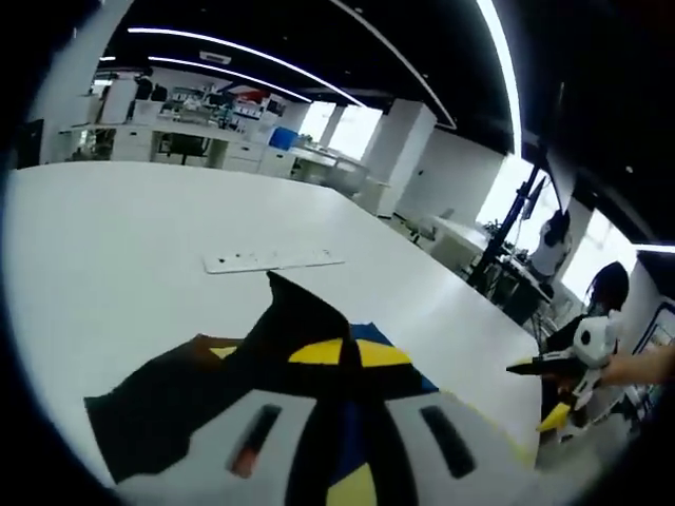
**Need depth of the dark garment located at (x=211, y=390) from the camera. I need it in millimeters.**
142 millimeters

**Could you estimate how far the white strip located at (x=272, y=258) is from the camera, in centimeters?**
38.2 centimeters

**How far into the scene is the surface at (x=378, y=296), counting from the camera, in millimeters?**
414 millimeters

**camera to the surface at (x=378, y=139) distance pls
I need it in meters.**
4.190 meters

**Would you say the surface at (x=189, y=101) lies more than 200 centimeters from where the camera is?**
yes

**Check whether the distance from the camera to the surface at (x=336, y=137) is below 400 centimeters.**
no

